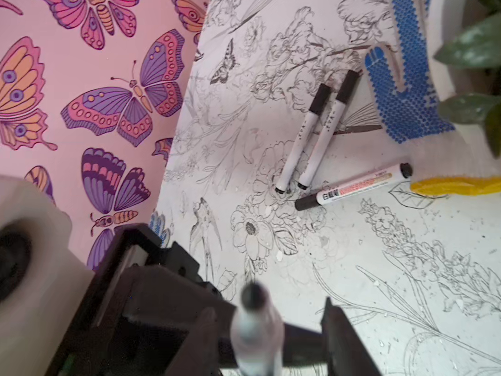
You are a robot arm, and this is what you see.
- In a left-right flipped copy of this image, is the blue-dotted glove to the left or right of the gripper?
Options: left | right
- left
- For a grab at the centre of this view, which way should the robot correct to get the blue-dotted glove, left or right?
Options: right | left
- right
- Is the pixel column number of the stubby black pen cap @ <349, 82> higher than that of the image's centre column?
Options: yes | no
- yes
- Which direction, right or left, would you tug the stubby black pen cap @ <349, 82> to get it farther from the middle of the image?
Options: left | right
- right
